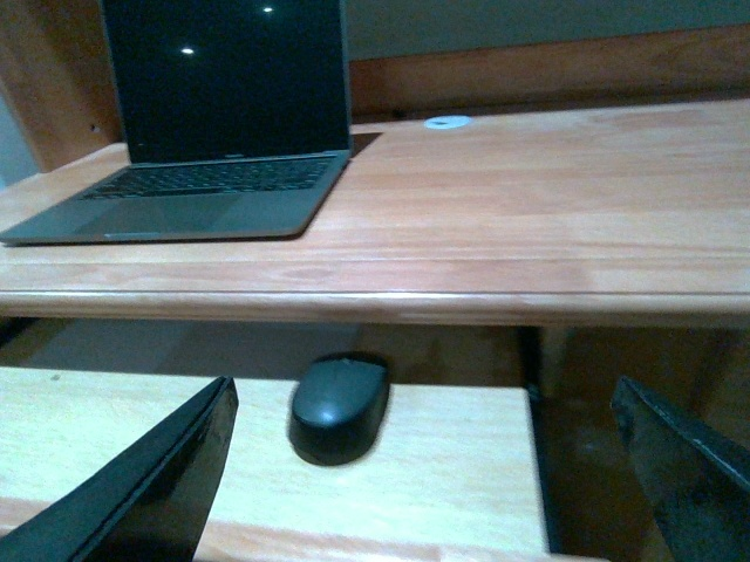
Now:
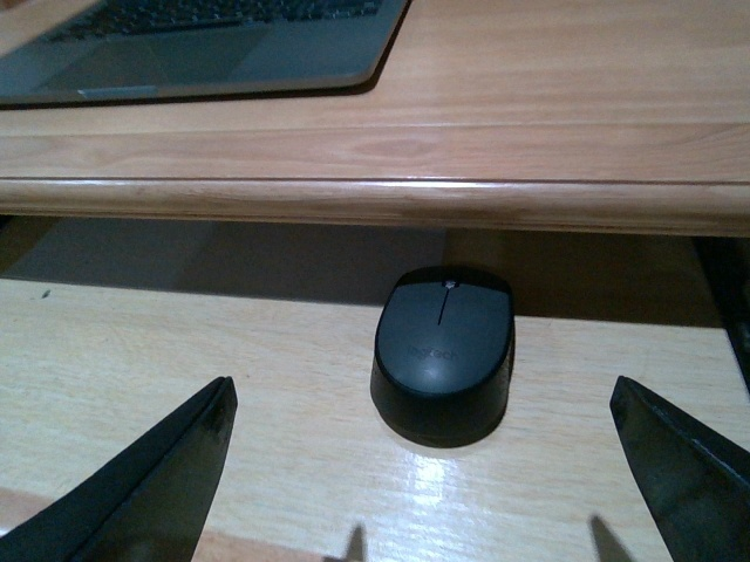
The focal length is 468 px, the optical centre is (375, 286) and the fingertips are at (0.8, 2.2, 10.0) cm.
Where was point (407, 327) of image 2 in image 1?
[313, 386]
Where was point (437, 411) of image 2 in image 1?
[328, 440]
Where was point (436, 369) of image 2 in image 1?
[328, 410]
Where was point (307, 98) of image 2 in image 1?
[260, 242]
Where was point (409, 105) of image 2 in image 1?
[322, 248]
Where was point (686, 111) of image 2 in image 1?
[481, 253]
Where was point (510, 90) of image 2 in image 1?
[386, 239]
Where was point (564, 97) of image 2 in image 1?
[415, 243]
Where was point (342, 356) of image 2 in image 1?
[271, 413]
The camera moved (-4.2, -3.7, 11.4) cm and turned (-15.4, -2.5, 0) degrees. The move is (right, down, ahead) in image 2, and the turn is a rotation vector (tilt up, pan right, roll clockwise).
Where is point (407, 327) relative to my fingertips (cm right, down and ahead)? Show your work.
In image 1: (313, 386)
Lens distortion: small
Corrected for the turn = (313, 386) rotated by (15.4, 2.5, 0) degrees = (335, 259)
Parallax in x = 335 − 407 = -72 px
Pixels from centre = 335 − 375 = -40 px
Depth = (focal length × move right − pixels from centre × move ahead) ÷ parallax = (468 × (-4.2) − (-40) × 11.4) ÷ (-72) = (-1965.6 − (-456)) ÷ (-72) = -1509.6 ÷ (-72) = 21.0 cm
Right of the camera = (x − centre x) × depth ÷ focal length = (407 − 375) × 21.0 ÷ 468 = 1.4 cm
Down from the camera = (y − centre y) × depth ÷ focal length = (327 − 286) × 21.0 ÷ 468 = 1.8 cm
From the fingertips = (right, down, depth) − fingertips = (1.4, 1.8, 21.0) − (0.8, 2.2, 10.0) = (0.6, -0.4, 11.0) cm
Is that point where the fingertips would close? no
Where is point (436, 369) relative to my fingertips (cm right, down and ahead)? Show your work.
In image 1: (328, 410)
Lens distortion: small
Corrected for the turn = (328, 410) rotated by (15.4, 2.5, 0) degrees = (350, 281)
Parallax in y = 281 − 369 = -88 px
Pixels from centre = 281 − 286 = -5 px
Depth = (focal length × move down − pixels from centre × move ahead) ÷ parallax = (468 × (-3.7) − (-5) × 11.4) ÷ (-88) = (-1731.6 − (-57)) ÷ (-88) = -1674.6 ÷ (-88) = 19.0 cm
Right of the camera = (x − centre x) × depth ÷ focal length = (436 − 375) × 19.0 ÷ 468 = 2.5 cm
Down from the camera = (y − centre y) × depth ÷ focal length = (369 − 286) × 19.0 ÷ 468 = 3.4 cm
From the fingertips = (right, down, depth) − fingertips = (2.5, 3.4, 19.0) − (0.8, 2.2, 10.0) = (1.7, 1.2, 9.0) cm
Is that point where the fingertips would close? no
